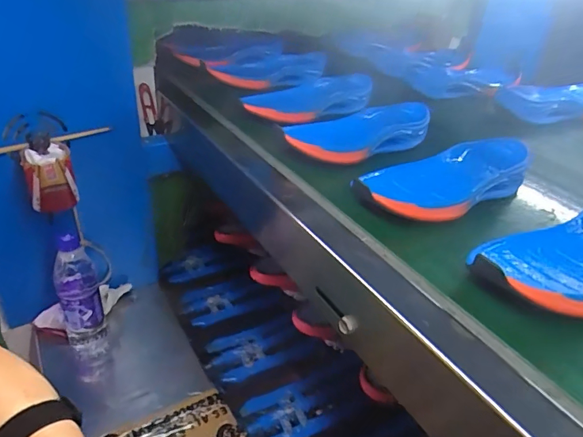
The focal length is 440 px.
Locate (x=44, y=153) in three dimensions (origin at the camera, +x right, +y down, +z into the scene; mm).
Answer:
(-357, -93, 617)

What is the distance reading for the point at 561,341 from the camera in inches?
14.05

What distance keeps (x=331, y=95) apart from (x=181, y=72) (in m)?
0.298

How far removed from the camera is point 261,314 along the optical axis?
868 millimetres

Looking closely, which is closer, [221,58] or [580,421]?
[580,421]

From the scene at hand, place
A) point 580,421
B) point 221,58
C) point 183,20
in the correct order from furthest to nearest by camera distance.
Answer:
point 221,58 → point 183,20 → point 580,421

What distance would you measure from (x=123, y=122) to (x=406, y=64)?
1.829 ft

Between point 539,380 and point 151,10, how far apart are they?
2.196 ft

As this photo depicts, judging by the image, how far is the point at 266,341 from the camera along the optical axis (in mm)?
820

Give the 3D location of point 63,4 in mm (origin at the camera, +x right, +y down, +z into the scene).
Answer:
(-345, -323, 646)

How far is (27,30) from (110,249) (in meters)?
0.405

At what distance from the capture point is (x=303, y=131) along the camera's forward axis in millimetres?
597

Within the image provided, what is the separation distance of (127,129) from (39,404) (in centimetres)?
53.5

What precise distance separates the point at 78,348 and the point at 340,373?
0.444m

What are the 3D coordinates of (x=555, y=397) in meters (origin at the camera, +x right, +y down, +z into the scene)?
(0.171, 0.116, 0.301)

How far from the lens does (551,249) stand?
1.338 ft

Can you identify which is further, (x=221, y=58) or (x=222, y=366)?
(x=221, y=58)

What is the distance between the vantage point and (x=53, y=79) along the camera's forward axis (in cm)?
74.7

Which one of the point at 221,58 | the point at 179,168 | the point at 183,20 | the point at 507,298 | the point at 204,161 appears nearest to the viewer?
the point at 507,298

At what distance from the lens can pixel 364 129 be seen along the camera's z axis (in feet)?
1.956

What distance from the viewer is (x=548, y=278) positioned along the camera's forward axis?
1.235 feet

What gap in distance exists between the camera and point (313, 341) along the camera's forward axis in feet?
2.671

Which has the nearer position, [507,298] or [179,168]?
[507,298]
